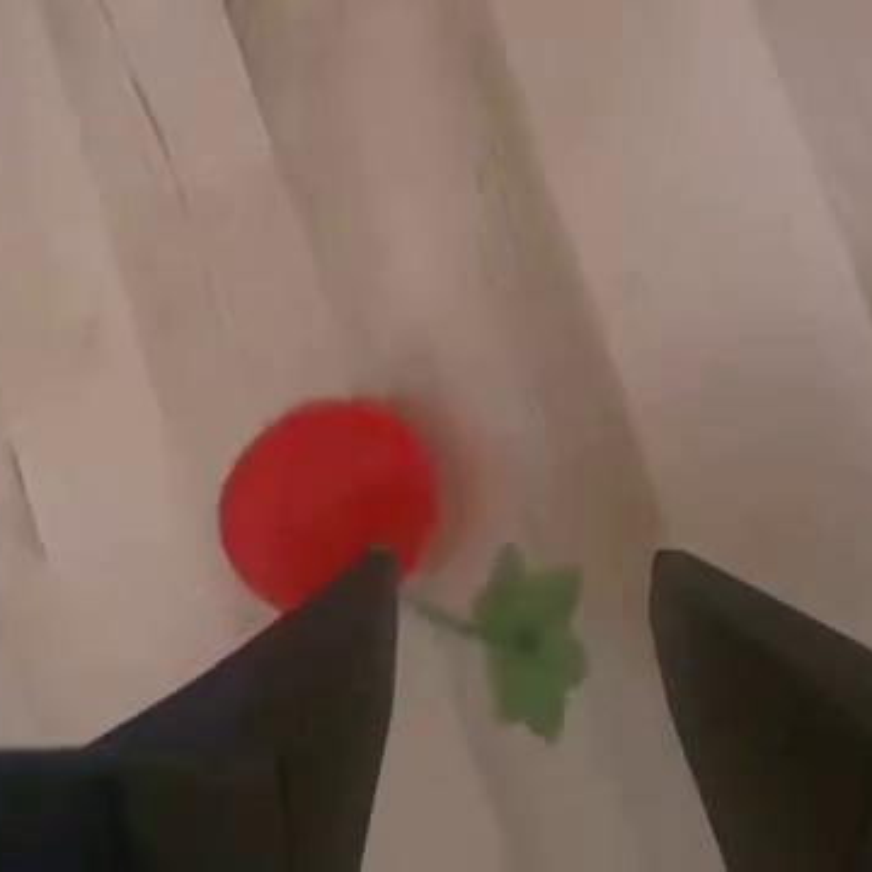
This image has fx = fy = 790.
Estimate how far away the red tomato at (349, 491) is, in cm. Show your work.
True span ≈ 4.0 cm
Endpoints: (220, 530), (429, 467)
Apparent span = sqrt((429 - 220)^2 + (530 - 467)^2) = 218 px
Depth = focal length * true span / apparent span = 790 * 4.0 / 218 = 14.5 cm
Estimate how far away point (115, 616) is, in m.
0.18
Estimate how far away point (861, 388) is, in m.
0.12
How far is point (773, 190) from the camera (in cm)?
12.8
